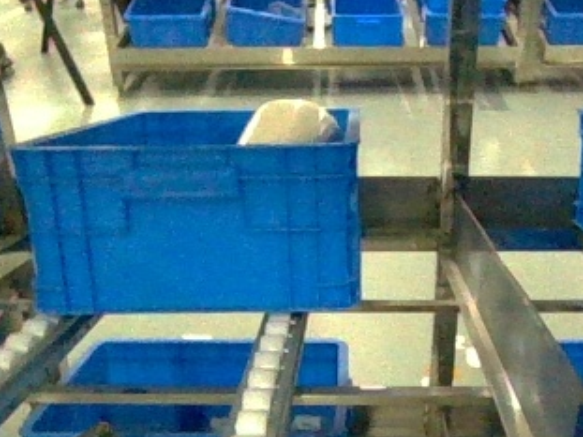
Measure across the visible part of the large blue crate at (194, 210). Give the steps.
Physical span: about 29.9 cm
Edge pixels: (29, 213), (357, 209)
Apparent span = sqrt((357 - 29)^2 + (213 - 209)^2) = 328 px
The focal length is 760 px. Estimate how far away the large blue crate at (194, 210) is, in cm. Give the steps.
Distance from the camera = focal length * physical span / apparent span = 760 * 29.9 / 328 = 69.3 cm
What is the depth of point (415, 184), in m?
1.109
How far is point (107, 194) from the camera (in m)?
0.684
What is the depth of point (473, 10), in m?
0.968
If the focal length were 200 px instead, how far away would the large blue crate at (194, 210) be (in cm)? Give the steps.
Distance from the camera = focal length * physical span / apparent span = 200 * 29.9 / 328 = 18.2 cm
